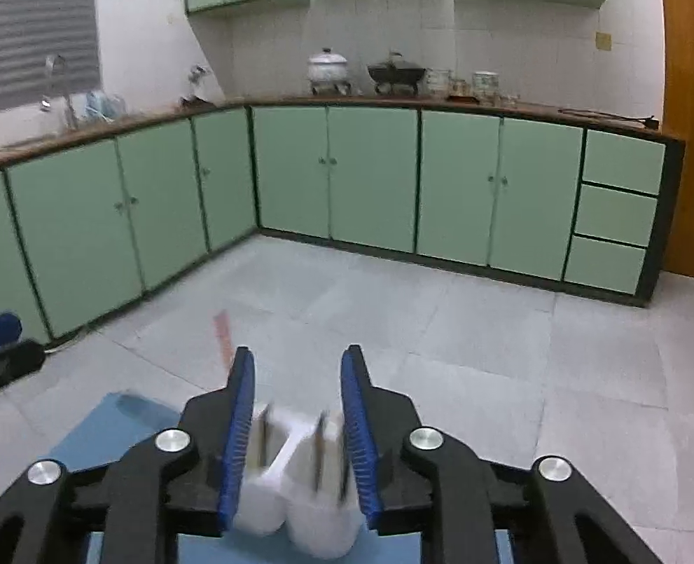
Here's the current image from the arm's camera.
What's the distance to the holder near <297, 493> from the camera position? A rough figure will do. 32 centimeters.
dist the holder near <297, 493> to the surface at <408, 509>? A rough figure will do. 29 centimeters.
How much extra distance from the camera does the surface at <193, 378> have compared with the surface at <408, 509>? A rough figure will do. 128 centimeters.
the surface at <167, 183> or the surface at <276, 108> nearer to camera The surface at <167, 183>.
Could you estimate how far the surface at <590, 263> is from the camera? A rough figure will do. 172 centimeters.
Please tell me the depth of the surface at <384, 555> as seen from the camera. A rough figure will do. 37 centimeters.
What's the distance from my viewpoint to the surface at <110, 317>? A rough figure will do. 166 centimeters.
